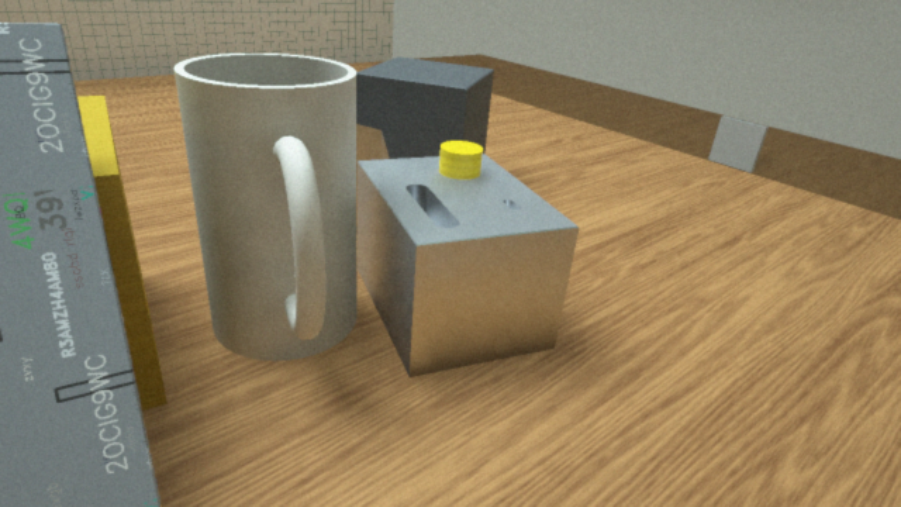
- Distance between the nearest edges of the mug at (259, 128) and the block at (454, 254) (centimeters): 1.0 centimeters
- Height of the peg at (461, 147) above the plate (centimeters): 1.3 centimeters
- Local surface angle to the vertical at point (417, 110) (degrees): 0°
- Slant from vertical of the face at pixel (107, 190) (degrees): 0°
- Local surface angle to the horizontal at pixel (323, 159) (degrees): 90°
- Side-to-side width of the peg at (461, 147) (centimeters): 2.1 centimeters
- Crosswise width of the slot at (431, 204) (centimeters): 1.0 centimeters
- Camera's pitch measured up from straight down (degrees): 62°
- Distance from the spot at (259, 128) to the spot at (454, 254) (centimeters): 8.2 centimeters
